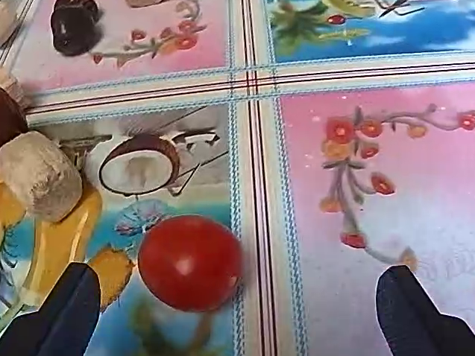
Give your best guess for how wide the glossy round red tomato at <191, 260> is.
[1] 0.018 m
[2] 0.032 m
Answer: [2] 0.032 m
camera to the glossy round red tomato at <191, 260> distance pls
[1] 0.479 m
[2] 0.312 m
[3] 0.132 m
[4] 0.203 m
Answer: [3] 0.132 m
